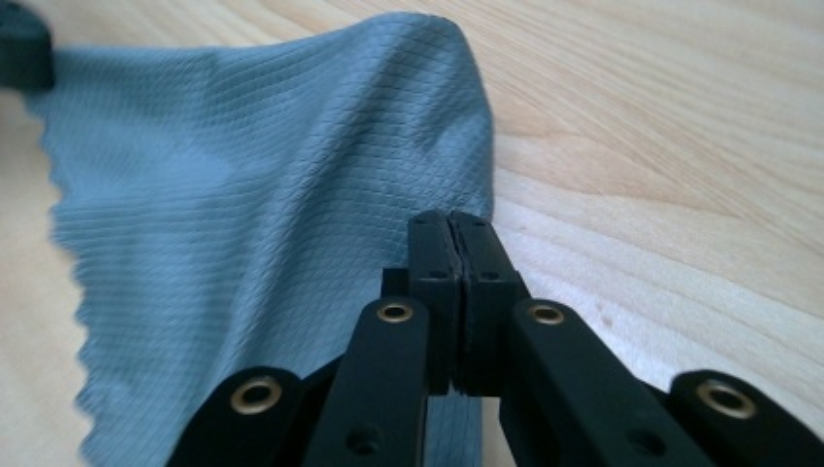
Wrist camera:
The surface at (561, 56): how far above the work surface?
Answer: About 0.0 cm
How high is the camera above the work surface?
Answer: About 12.1 cm
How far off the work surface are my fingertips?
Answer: About 1.7 cm
